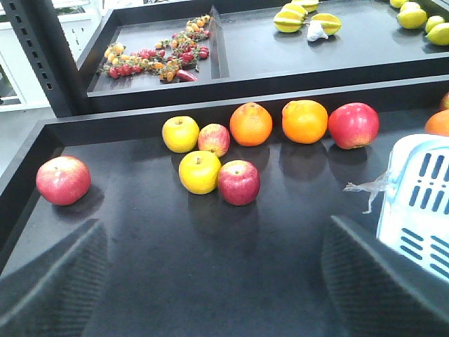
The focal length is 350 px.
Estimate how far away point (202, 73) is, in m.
1.047
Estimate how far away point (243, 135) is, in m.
0.719
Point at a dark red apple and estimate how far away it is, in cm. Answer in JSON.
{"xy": [63, 178], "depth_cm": 62.7}
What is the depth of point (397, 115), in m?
0.787
